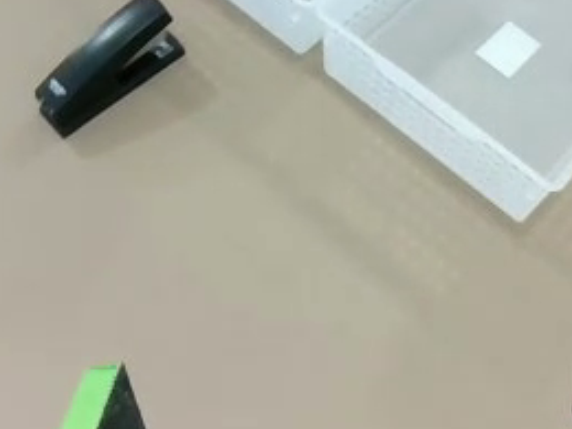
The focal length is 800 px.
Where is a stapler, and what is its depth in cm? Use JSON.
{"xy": [111, 62], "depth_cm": 56.2}
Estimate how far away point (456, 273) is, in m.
0.541
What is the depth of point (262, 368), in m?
0.500
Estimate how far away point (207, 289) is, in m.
0.525
